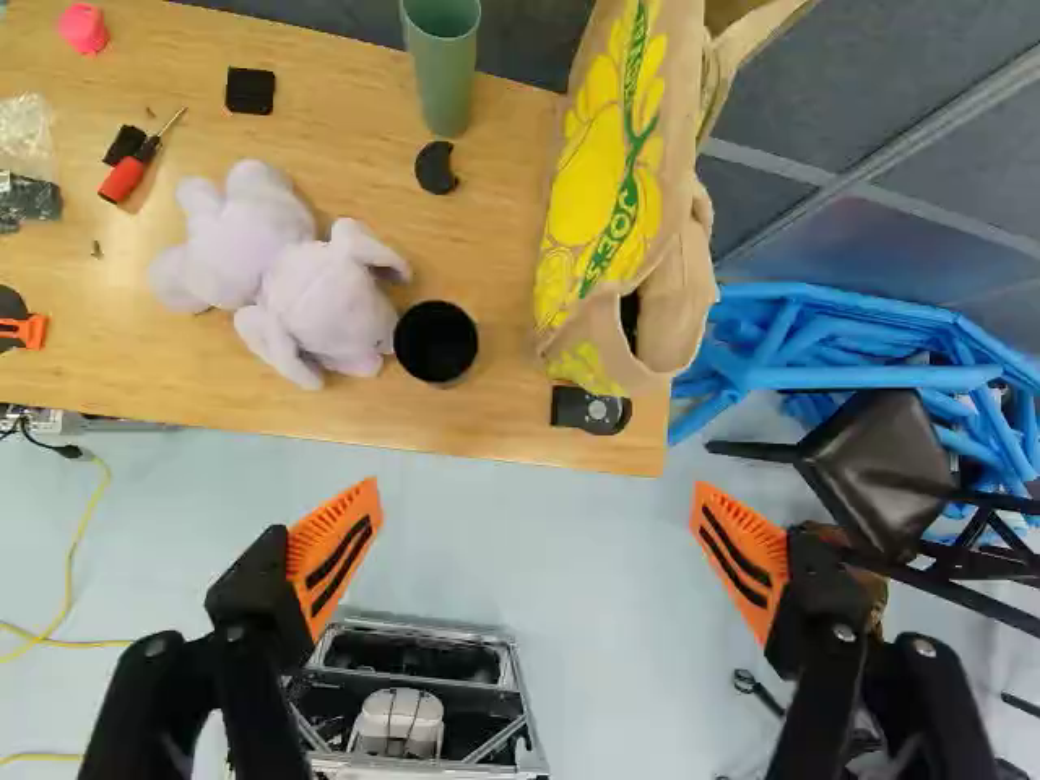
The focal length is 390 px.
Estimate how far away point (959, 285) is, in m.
1.139
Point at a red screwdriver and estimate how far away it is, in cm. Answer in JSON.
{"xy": [127, 171], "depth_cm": 48.9}
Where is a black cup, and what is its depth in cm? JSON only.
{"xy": [424, 325], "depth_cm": 46.5}
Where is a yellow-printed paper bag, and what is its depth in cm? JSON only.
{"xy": [652, 73], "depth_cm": 35.3}
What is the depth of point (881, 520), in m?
1.007
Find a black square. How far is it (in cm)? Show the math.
Position in the image: (251, 88)
Endpoints: (226, 88), (274, 94)
Span in pixels = √((274 - 226)² + (94 - 88)²) = 48 px
Physical span ≈ 6.7 cm
Distance = focal length · physical span / span in pixels = 390 · 6.7 / 48 = 54.4 cm
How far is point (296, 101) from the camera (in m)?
0.553
